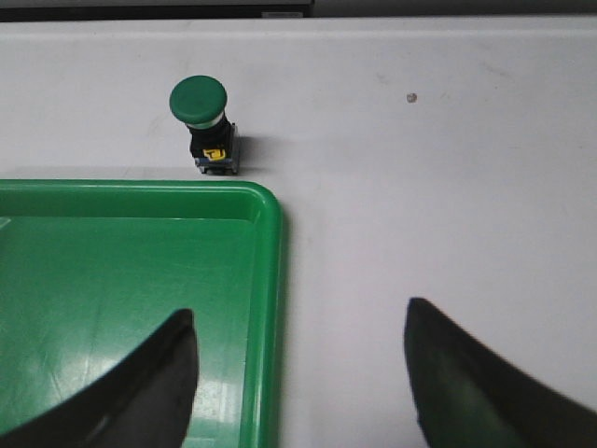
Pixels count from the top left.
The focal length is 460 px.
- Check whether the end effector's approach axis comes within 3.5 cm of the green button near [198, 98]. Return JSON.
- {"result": false}
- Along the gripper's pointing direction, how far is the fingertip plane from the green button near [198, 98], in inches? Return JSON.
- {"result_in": 8.4}
